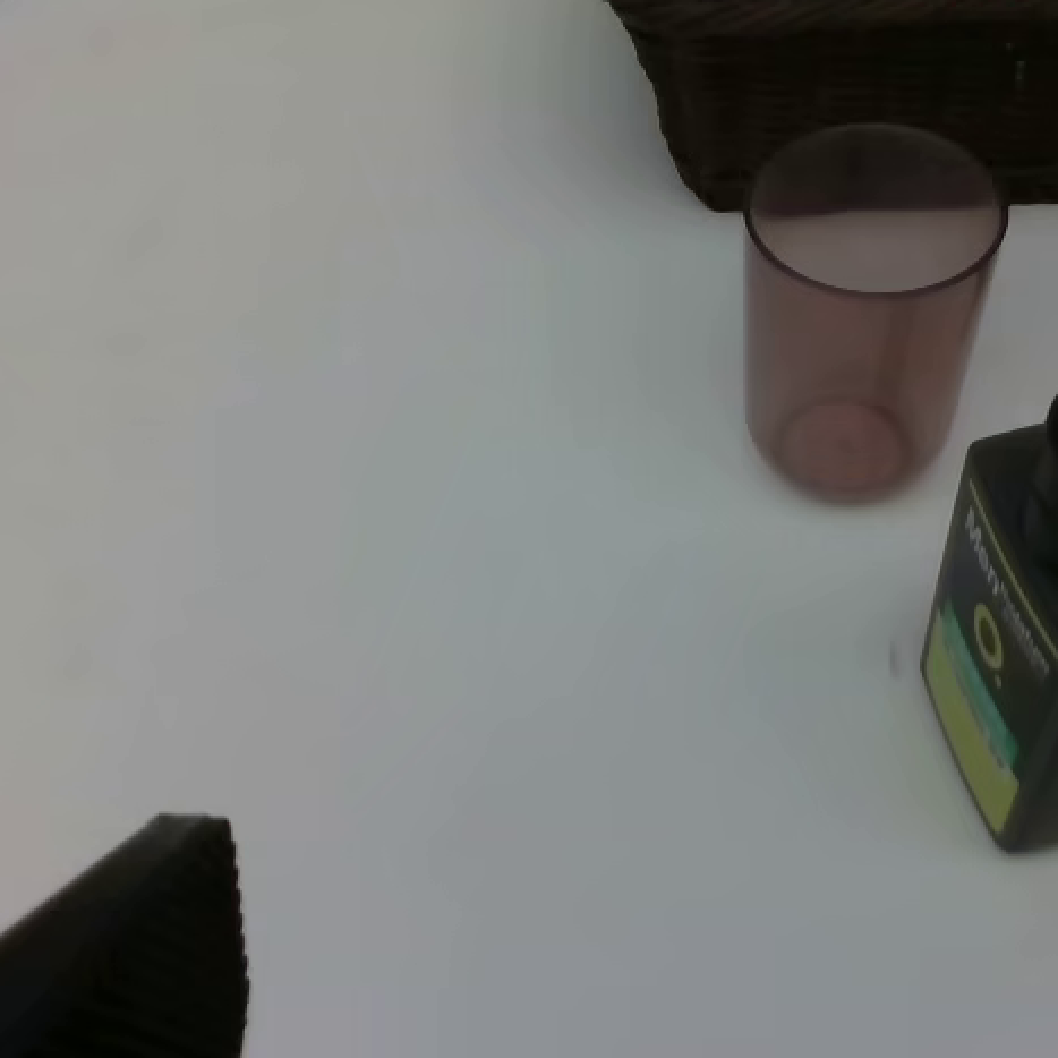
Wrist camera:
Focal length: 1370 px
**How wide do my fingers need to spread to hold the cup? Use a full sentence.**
A grasp on the cup requires a jaw opening of about 61 mm.

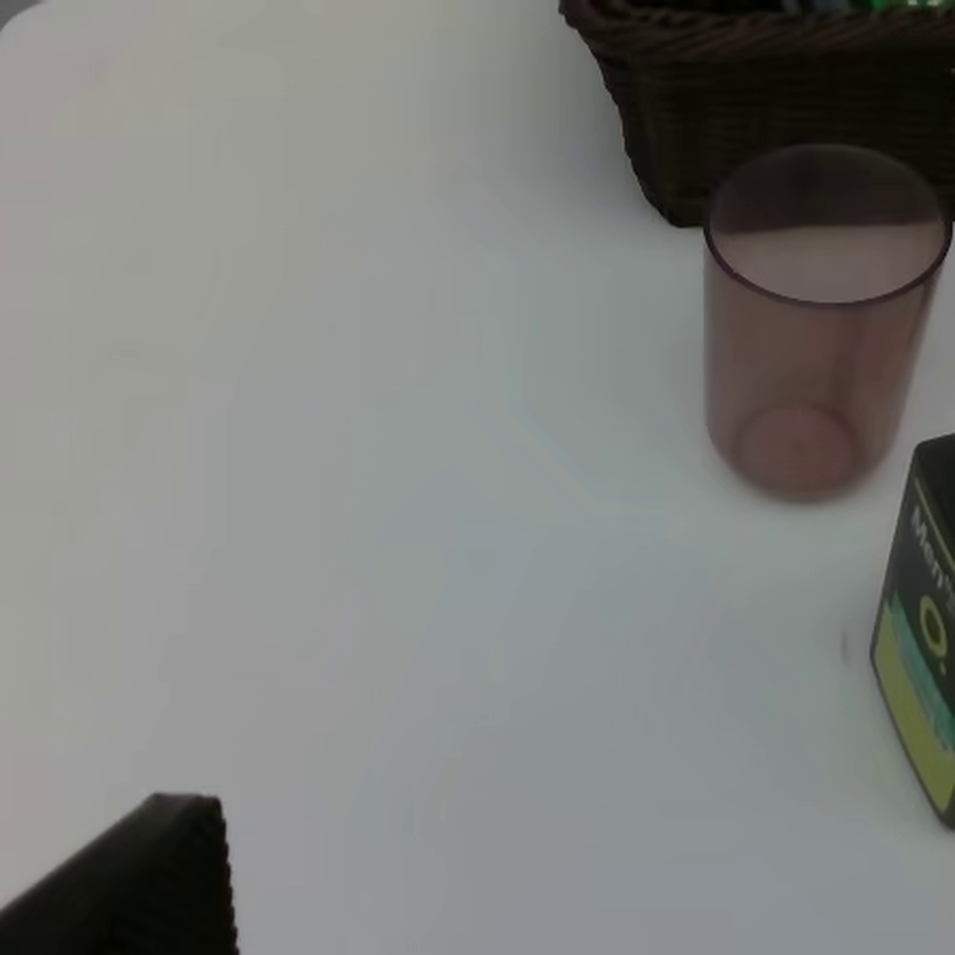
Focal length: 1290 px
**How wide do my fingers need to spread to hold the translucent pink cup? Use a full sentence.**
A grasp on the translucent pink cup requires a jaw opening of about 62 mm.

